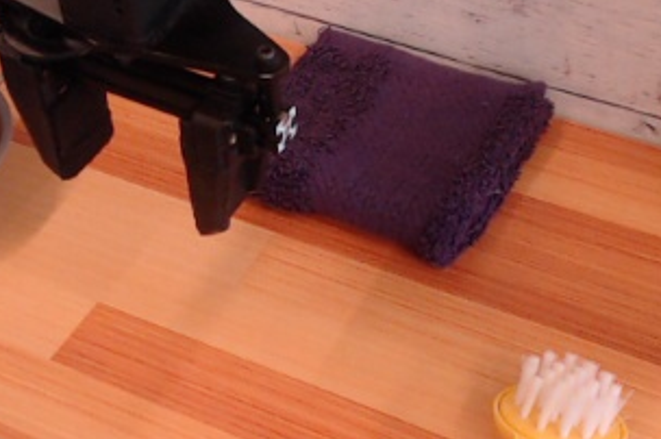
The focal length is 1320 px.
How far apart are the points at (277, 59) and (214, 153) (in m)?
0.033
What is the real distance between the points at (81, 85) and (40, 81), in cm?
2.1
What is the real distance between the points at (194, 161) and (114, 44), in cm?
3.9
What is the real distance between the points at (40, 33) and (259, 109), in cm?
7.4
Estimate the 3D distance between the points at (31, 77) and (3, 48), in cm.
1.1
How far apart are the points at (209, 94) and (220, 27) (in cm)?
1.8
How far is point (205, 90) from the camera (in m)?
0.364
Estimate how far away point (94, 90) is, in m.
0.410
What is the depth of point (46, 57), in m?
0.383
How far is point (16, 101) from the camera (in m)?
0.393
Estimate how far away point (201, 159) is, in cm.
36.5
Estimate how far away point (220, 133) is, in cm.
35.4
